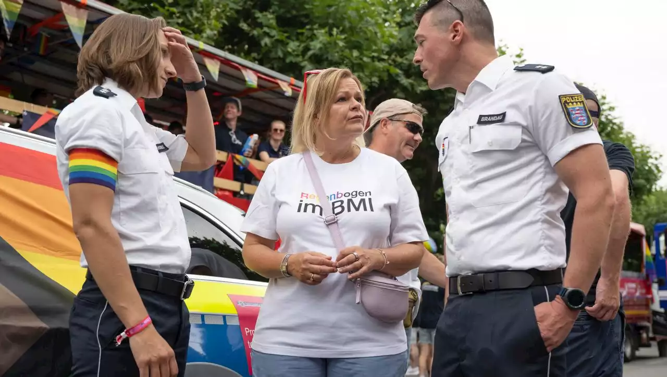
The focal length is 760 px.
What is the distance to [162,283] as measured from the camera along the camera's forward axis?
7.45ft

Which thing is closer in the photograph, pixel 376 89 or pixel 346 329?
pixel 346 329

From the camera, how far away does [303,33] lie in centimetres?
1577

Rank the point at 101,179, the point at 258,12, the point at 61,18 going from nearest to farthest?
1. the point at 101,179
2. the point at 61,18
3. the point at 258,12

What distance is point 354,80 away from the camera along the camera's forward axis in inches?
128

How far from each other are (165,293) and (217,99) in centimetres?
837

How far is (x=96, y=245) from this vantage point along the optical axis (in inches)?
82.2

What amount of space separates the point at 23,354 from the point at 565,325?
1.78 metres

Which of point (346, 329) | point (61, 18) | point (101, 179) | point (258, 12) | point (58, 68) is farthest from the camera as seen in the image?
point (258, 12)

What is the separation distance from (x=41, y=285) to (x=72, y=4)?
516cm

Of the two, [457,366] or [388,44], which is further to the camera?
[388,44]

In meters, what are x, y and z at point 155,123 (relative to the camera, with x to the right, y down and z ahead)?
(-2.35, -0.86, 9.95)

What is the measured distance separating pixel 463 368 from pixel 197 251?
1577 millimetres

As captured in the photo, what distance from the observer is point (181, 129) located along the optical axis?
912cm

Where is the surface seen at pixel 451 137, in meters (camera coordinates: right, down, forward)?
(0.41, -0.18, 2.64)

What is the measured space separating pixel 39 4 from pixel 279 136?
12.0ft

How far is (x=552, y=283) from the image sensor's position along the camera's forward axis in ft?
7.74

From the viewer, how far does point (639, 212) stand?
48.1 meters

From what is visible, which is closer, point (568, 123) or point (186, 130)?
point (568, 123)

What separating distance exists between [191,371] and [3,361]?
799mm

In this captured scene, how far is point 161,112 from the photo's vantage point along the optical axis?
1080 cm

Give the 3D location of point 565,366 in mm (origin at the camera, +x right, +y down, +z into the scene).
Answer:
(741, 569, 2412)

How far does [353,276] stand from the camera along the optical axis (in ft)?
9.04
